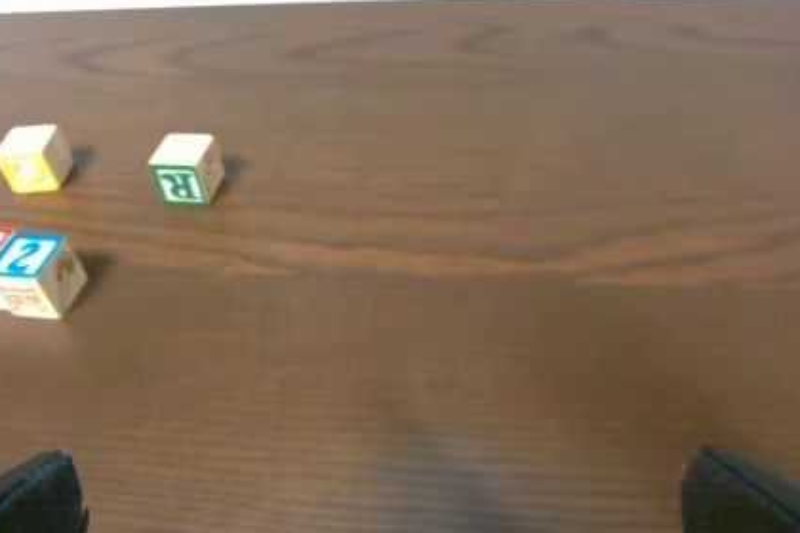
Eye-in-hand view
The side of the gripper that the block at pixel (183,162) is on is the left.
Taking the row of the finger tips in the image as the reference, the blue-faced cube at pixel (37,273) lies above it.
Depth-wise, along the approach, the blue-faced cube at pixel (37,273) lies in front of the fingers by 191 mm.
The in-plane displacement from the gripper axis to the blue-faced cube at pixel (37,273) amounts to 159 mm left and 50 mm down.
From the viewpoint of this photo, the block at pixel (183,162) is 344 mm away.
